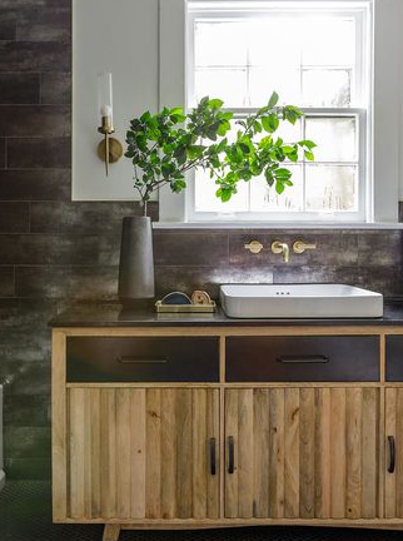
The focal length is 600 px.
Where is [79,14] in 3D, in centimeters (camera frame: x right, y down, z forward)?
(-59, -123, 292)

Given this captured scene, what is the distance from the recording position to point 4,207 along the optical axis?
2919 mm

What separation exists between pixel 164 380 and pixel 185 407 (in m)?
0.13

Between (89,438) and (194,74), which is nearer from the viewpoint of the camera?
(89,438)

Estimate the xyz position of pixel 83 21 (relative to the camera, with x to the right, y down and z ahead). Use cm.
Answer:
(-57, -119, 292)

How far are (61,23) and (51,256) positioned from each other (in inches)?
44.0

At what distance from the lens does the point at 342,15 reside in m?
3.02

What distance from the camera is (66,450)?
2270 mm

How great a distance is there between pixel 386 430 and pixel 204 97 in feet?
5.42

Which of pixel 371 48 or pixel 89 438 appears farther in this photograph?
pixel 371 48

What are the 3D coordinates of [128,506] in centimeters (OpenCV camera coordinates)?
(-28, 90, 227)

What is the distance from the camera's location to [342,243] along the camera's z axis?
115 inches

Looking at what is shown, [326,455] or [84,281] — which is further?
[84,281]

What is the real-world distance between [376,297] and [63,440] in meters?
1.31

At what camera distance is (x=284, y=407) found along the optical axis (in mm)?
2287

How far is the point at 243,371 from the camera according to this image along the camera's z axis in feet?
7.51

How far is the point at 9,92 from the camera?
2.90m

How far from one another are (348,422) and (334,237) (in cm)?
98

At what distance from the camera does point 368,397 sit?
229 cm

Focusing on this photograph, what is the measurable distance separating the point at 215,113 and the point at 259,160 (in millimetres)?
290

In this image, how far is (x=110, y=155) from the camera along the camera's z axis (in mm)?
2880
